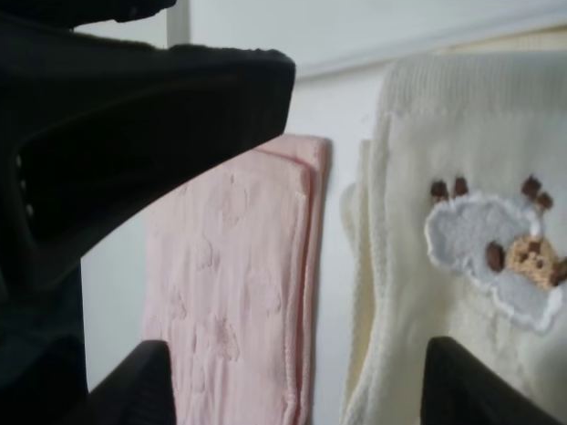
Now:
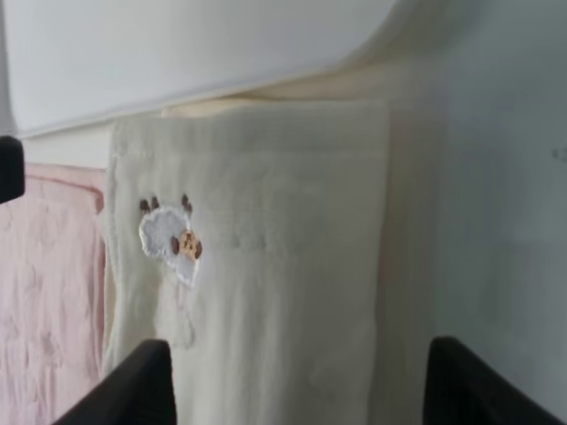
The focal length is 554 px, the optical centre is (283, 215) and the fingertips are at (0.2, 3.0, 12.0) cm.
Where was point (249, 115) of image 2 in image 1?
out of view
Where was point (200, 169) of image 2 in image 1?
out of view
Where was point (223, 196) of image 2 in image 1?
out of view
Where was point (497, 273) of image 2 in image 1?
out of view
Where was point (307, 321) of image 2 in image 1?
out of view
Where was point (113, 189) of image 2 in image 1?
[384, 162]
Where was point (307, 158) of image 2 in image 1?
out of view
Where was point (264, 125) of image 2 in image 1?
out of view
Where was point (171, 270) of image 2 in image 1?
[481, 293]
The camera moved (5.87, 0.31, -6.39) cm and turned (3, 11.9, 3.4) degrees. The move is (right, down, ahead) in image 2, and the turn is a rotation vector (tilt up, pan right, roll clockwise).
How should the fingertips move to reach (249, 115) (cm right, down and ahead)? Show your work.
In image 1: out of view, so can't triangulate
Depth ≈ 16.9 cm
Right of the camera = (x - centre x) · depth / focal length = (249 - 283) · 16.9 / 554 = -1.0 cm
Down from the camera = (y - centre y) · depth / focal length = (115 - 215) · 16.9 / 554 = -3.1 cm
Offset = (right, down, depth) - fingertips = (-1.0, -3.1, 16.9) - (0.2, 3.0, 12.0) = (-1.2, -6.1, 4.9) cm
Between the fingers? no
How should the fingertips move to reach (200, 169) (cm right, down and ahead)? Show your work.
In image 1: out of view, so can't triangulate
Depth ≈ 18.0 cm
Right of the camera = (x - centre x) · depth / focal length = (200 - 283) · 18.0 / 554 = -2.7 cm
Down from the camera = (y - centre y) · depth / focal length = (169 - 215) · 18.0 / 554 = -1.5 cm
Offset = (right, down, depth) - fingertips = (-2.7, -1.5, 18.0) - (0.2, 3.0, 12.0) = (-2.9, -4.5, 6.0) cm
Between the fingers? no
